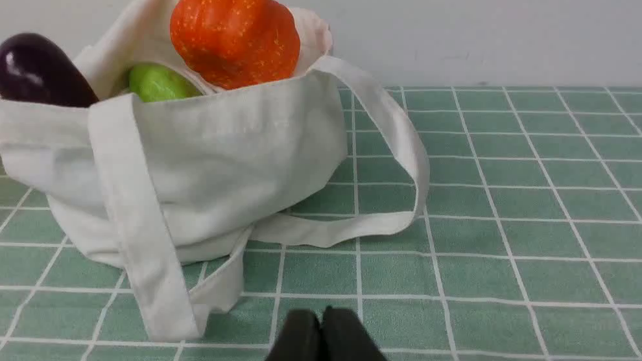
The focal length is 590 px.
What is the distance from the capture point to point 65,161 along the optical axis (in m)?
0.33

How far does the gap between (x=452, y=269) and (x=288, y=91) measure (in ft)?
0.50

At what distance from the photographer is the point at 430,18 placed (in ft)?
1.86

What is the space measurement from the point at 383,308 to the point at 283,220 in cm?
10.1

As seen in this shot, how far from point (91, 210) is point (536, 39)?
17.47 inches

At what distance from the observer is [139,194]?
267mm

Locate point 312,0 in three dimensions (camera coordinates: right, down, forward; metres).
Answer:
(-0.008, -0.167, 0.550)

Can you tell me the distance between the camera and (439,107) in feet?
1.84

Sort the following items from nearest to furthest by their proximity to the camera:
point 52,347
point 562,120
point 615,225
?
point 52,347
point 615,225
point 562,120

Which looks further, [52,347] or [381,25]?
[381,25]

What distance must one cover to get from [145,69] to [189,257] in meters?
0.14

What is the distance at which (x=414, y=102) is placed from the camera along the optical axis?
1.876 ft

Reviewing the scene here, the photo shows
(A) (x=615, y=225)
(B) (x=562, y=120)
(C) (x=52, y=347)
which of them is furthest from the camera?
(B) (x=562, y=120)

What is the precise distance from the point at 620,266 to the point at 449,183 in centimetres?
12.8

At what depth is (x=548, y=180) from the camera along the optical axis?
462mm

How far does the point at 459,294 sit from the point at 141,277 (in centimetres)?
18.8

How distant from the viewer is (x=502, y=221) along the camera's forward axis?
0.42 m

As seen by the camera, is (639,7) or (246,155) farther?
(639,7)

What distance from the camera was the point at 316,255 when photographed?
15.09 inches

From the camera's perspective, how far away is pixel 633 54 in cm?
59.2

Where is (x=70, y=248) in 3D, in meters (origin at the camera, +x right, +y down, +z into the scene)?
(-0.168, 0.046, 0.387)

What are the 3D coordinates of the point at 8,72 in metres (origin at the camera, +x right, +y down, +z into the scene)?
(-0.178, -0.062, 0.328)
